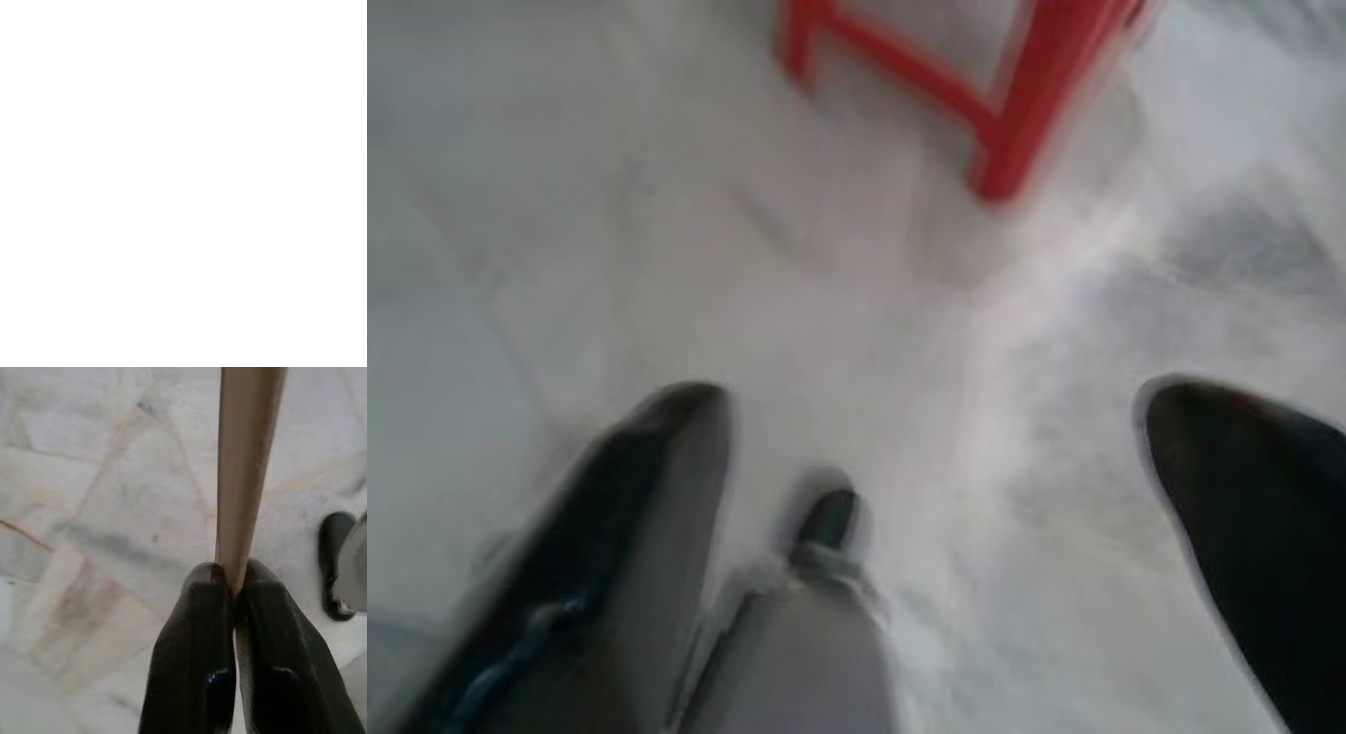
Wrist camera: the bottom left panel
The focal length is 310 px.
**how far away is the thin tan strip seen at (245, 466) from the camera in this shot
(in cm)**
6.4 centimeters

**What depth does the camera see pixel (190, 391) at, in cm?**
62.1 centimeters

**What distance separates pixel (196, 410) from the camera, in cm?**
61.9 centimeters

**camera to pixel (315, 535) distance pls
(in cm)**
59.3 centimeters

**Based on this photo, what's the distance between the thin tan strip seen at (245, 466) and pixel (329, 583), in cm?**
59.3 centimeters

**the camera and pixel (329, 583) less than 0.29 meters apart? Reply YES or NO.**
NO

